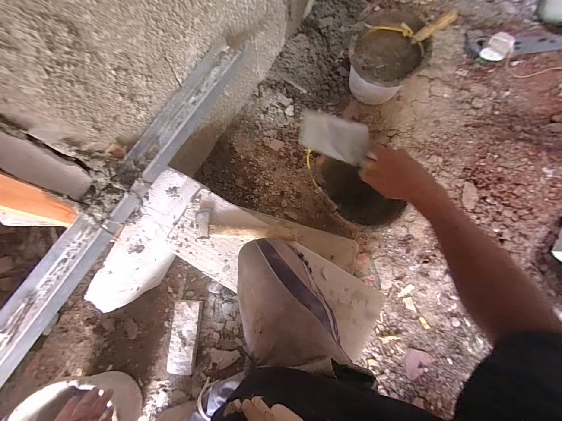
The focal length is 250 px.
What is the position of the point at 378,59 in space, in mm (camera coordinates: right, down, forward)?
(328, -510, 827)

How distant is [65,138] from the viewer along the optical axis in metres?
0.413

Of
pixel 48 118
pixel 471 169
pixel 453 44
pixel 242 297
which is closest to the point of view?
pixel 48 118

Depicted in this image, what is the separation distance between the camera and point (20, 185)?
1.235 ft

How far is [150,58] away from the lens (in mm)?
483

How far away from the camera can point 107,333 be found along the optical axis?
0.724m

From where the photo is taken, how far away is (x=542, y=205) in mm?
715

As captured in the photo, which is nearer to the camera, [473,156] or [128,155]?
[128,155]

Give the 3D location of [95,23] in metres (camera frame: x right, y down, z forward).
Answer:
(-0.283, -0.285, 0.373)

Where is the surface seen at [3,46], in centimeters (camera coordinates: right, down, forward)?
(-34.0, -20.0, 29.9)

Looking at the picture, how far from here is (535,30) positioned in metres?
0.903

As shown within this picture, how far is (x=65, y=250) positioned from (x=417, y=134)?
3.506ft

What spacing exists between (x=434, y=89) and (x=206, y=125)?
0.835 m

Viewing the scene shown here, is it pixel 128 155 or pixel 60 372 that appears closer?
pixel 128 155

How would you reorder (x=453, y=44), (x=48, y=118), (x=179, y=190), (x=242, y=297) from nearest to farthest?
(x=48, y=118)
(x=242, y=297)
(x=179, y=190)
(x=453, y=44)

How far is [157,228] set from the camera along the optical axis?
629 mm

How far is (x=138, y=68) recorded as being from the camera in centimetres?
46.9

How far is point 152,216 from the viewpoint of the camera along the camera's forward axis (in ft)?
2.003

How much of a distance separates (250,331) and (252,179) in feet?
1.706

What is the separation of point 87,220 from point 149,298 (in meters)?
0.366

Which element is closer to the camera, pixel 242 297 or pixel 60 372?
pixel 242 297

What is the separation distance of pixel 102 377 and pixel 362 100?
1.169 metres

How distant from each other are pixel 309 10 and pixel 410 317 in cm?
119.2
